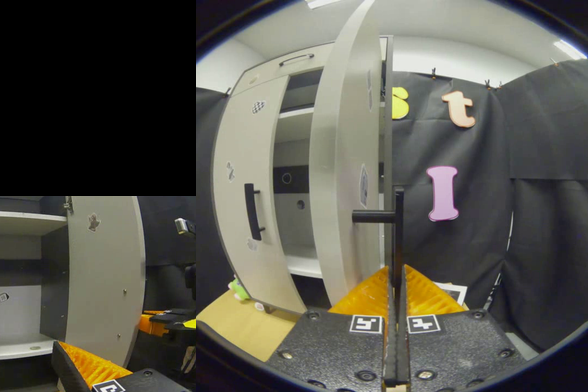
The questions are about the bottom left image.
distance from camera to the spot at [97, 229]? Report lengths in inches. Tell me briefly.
The range from the camera to the spot at [97, 229] is 15.3 in.

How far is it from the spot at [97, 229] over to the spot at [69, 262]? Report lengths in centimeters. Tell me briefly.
As the crow flies, the spot at [97, 229] to the spot at [69, 262] is 15.6 cm.

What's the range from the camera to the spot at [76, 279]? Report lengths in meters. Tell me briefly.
The spot at [76, 279] is at a depth of 0.488 m.

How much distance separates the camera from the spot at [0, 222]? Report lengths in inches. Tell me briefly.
The depth of the spot at [0, 222] is 16.4 in.

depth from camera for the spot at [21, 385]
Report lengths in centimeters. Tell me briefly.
Along the camera's viewing axis, the spot at [21, 385] is 56.5 cm out.

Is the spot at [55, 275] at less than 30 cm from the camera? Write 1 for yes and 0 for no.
0

